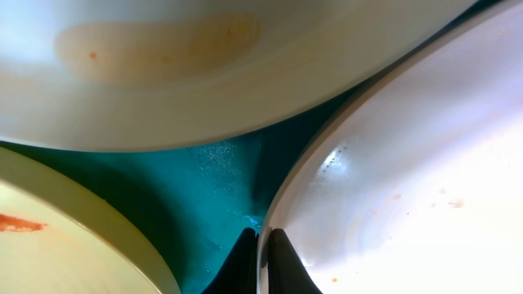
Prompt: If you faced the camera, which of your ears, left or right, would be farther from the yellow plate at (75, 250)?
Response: left

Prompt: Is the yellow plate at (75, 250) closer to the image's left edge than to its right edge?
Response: yes

